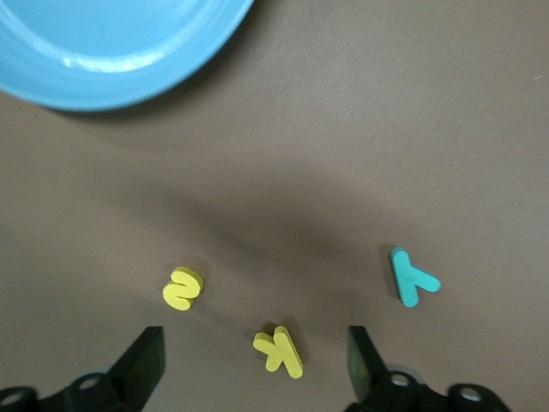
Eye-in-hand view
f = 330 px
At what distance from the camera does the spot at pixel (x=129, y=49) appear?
Approximately 17.1 centimeters
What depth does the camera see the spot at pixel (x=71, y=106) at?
Approximately 16.3 centimeters
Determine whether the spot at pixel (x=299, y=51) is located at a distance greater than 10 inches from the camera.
No
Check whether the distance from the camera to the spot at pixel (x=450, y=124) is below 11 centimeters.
No
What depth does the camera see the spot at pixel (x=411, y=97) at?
Approximately 17.3 centimeters
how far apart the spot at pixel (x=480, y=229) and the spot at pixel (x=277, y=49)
Approximately 14.9 centimeters
